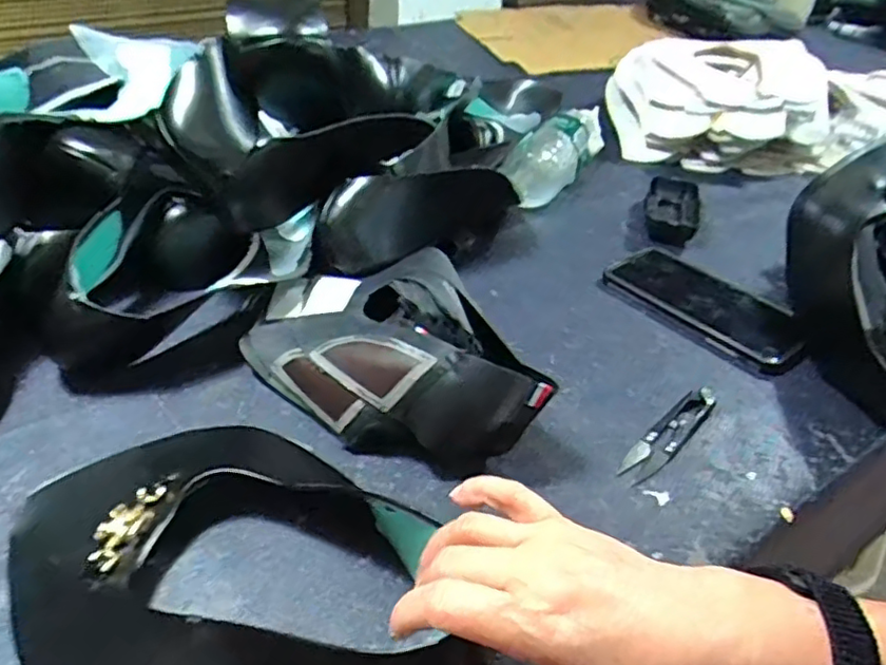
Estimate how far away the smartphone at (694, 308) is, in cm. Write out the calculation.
Edges: (622, 259), (798, 358)
Real size across the line of sight ≈ 17.0 cm
Apparent size = sqrt((798 - 622)^2 + (358 - 259)^2) = 202 px
Focal length ≈ 660 px
Distance from the camera = focal length * real size / apparent size = 660 * 17.0 / 202 = 55.5 cm
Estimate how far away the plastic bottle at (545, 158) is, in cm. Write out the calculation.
Edges: (512, 186), (599, 109)
Real size across the line of sight ≈ 13.1 cm
Apparent size = sqrt((599 - 512)^2 + (186 - 109)^2) = 116 px
Distance from the camera = focal length * real size / apparent size = 660 * 13.1 / 116 = 74.5 cm
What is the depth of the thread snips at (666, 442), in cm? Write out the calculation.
Edges: (620, 476), (708, 388)
Real size across the line of sight ≈ 8.2 cm
Apparent size = sqrt((708 - 620)^2 + (476 - 388)^2) = 124 px
Distance from the camera = focal length * real size / apparent size = 660 * 8.2 / 124 = 43.6 cm
